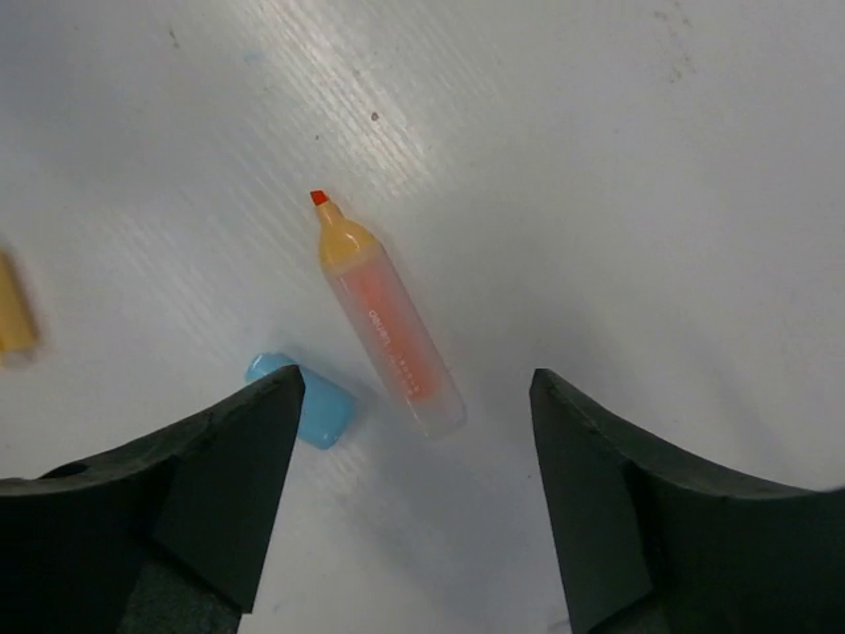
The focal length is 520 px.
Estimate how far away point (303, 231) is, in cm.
19.7
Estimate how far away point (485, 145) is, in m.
0.193
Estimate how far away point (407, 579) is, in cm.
22.6
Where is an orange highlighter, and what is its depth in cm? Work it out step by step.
Location: (359, 271)
Opposite edges: (316, 191), (447, 434)
Span in pixels = √((447 - 316)² + (434 - 191)²) = 276 px
True span ≈ 10.9 cm
Depth = focal length · true span / span in pixels = 520 · 10.9 / 276 = 20.5 cm
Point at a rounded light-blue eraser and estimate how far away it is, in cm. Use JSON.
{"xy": [326, 415], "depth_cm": 19.7}
